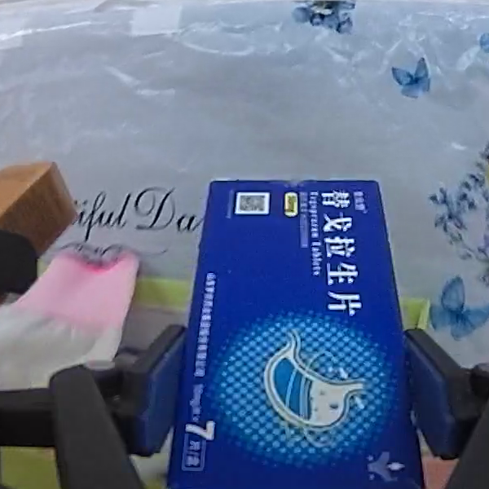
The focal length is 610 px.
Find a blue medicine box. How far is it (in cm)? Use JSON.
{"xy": [292, 386], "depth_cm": 12.2}
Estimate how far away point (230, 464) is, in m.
0.109
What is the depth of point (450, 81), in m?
0.293
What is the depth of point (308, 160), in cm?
32.0
